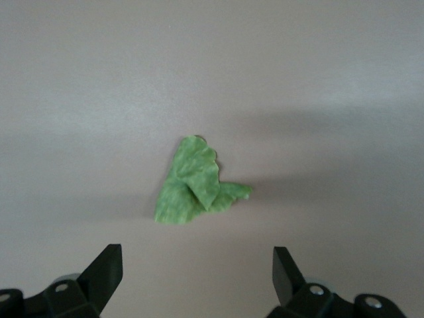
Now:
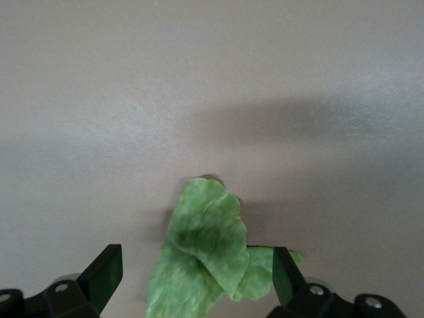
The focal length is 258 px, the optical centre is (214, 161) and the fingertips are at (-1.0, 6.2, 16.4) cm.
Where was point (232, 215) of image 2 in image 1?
[210, 160]
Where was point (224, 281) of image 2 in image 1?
[203, 199]
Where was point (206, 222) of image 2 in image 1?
[194, 163]
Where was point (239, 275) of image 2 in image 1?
[213, 197]
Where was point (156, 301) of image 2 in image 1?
[161, 210]
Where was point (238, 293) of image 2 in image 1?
[211, 207]
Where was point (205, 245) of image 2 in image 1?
[192, 177]
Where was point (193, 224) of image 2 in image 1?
[186, 164]
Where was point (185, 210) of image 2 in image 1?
[181, 155]
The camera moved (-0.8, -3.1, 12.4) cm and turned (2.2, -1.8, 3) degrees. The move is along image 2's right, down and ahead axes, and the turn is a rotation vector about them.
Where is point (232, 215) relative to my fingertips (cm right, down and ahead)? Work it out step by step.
Match in image 1: (210, 160)
Lens distortion: small
Corrected for the turn = (210, 160) rotated by (-2.2, 1.8, -3) degrees = (218, 170)
Parallax in y = 170 - 215 = -45 px
Pixels from centre = 170 - 161 = 9 px
Depth = (focal length · move down - pixels from centre · move ahead) / parallax = (258 · (-3.1) - 9 · 12.4) / (-45) = (-799.8 - 111.6) / (-45) = -911.4 / (-45) = 20.3 cm
Right of the camera = (x - centre x) · depth / focal length = (232 - 214) · 20.3 / 258 = 1.4 cm
Down from the camera = (y - centre y) · depth / focal length = (215 - 161) · 20.3 / 258 = 4.2 cm
Offset = (right, down, depth) - fingertips = (1.4, 4.2, 20.3) - (-1.0, 6.2, 16.4) = (2.4, -2.0, 3.9) cm
Between the fingers? no
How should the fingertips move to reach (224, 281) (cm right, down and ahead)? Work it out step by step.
Match in image 1: (203, 199)
Lens distortion: small
Corrected for the turn = (203, 199) rotated by (-2.2, 1.8, -3) degrees = (213, 209)
Parallax in y = 209 - 281 = -72 px
Pixels from centre = 209 - 161 = 48 px
Depth = (focal length · move down - pixels from centre · move ahead) / parallax = (258 · (-3.1) - 48 · 12.4) / (-72) = (-799.8 - 595.2) / (-72) = -1395 / (-72) = 19.4 cm
Right of the camera = (x - centre x) · depth / focal length = (224 - 214) · 19.4 / 258 = 0.8 cm
Down from the camera = (y - centre y) · depth / focal length = (281 - 161) · 19.4 / 258 = 9.0 cm
Offset = (right, down, depth) - fingertips = (0.8, 9.0, 19.4) - (-1.0, 6.2, 16.4) = (1.8, 2.8, 3.0) cm
Between the fingers? no
